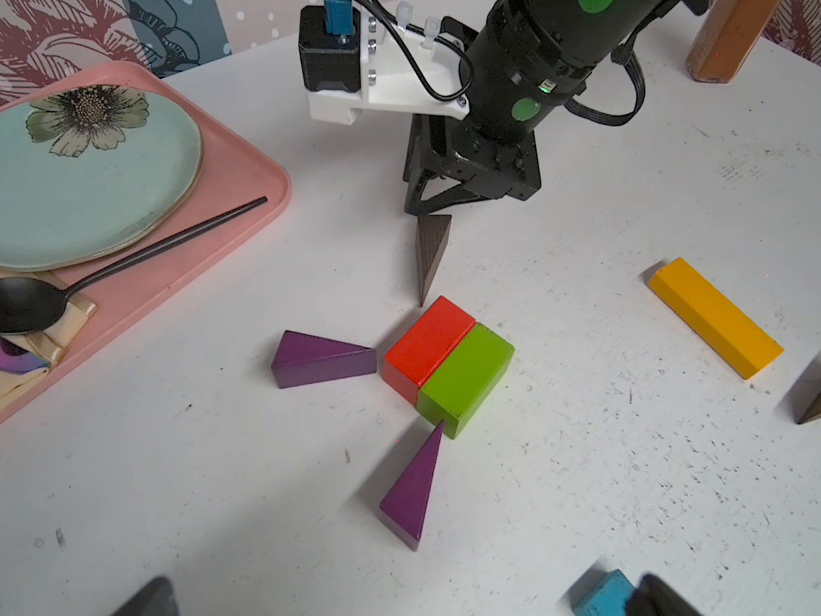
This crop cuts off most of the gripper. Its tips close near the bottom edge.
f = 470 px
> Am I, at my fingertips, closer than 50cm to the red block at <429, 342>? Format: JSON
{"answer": true}
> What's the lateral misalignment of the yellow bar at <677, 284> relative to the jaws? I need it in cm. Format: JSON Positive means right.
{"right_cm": 20.3}
